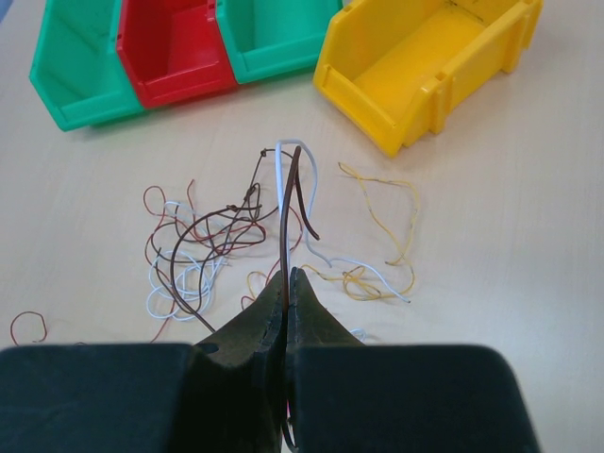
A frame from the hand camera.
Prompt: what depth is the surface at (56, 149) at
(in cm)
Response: Around 49.7 centimeters.

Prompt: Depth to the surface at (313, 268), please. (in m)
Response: Approximately 0.343 meters.

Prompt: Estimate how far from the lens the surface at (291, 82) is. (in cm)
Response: Looks like 41.9 centimeters.

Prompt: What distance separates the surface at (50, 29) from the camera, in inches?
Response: Around 18.0 inches.

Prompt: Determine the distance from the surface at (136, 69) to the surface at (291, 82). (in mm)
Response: roughly 174 millimeters

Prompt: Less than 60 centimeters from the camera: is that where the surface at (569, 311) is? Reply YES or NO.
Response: YES.

